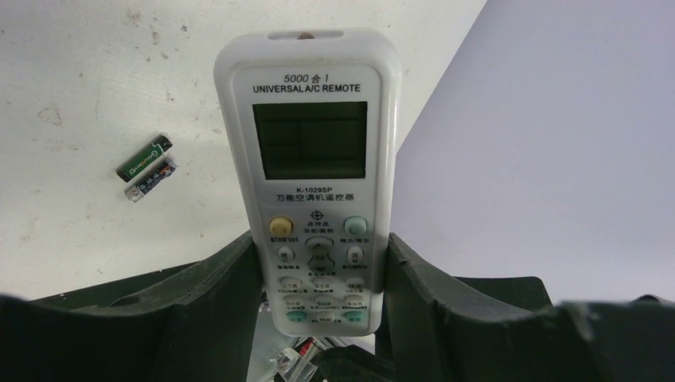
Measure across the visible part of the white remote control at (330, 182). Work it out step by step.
Actual size ≈ 4.7 cm
Edges: (239, 182), (392, 182)
Size in the image = 392 − 239 = 153 px
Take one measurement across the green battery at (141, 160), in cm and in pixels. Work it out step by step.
Actual size ≈ 4.2 cm
Edges: (121, 177), (168, 139)
Size in the image = √((168 − 121)² + (177 − 139)²) = 60 px
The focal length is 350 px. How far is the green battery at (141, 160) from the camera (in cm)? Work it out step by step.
Distance = focal length × actual size / size in the image = 350 × 4.2 / 60 = 24.5 cm
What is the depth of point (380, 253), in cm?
12.3
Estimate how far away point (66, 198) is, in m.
0.227
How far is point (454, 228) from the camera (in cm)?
76.6
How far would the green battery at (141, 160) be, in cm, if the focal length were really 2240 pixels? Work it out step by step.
Distance = focal length × actual size / size in the image = 2240 × 4.2 / 60 = 156.8 cm
